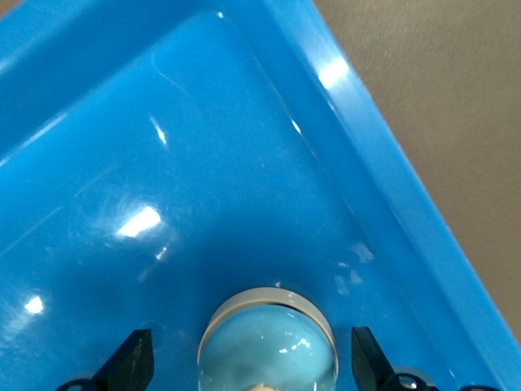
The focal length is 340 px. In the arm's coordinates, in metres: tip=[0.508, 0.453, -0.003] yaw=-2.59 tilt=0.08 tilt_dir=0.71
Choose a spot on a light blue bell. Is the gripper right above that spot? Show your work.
Light blue bell: pixel (269, 359)
Where the gripper would land: (252, 334)
Error right in the picture ≈ 0.012 m
Error up in the picture ≈ 0.009 m (measured parallel to the ground, though from here the point appears below the landing spot)
Picture right, in the arm's axes = (cos(yaw), sin(yaw)) = (cos(-2.59), sin(-2.59)) = (-0.852, -0.524)
Picture up, in the arm's axes = (-sin(yaw), cos(yaw)) = (0.524, -0.852)
Move = error right × picture right + error up × picture up = 0.012 × (-0.852, -0.524) + 0.009 × (0.524, -0.852) = (-0.006, -0.014) m
Target = tip + move = (0.508, 0.453) + (-0.006, -0.014) = (0.502, 0.439) m
Length of the move = √((-0.006)² + (-0.014)²) = 0.015 m
Lined up (within 0.02 m)? 0.015 < 0.02, so yes
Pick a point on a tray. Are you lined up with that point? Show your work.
Tray: pixel (386, 176)
Where the gripper would land: (252, 334)
Error right in the picture ≈ 0.054 m
Error up in the picture ≈ 0.076 m
Picture right, in the arm's axes = (cos(yaw), sin(yaw)) = (cos(-2.59), sin(-2.59)) = (-0.852, -0.524)
Picture up, in the arm's axes = (-sin(yaw), cos(yaw)) = (0.524, -0.852)
Move = error right × picture right + error up × picture up = 0.054 × (-0.852, -0.524) + 0.076 × (0.524, -0.852) = (-0.006, -0.093) m
Target = tip + move = (0.508, 0.453) + (-0.006, -0.093) = (0.502, 0.360) m
Length of the move = √((-0.006)² + (-0.093)²) = 0.093 m
Lined up (within 0.02 m)? 0.093 ≥ 0.02, so no
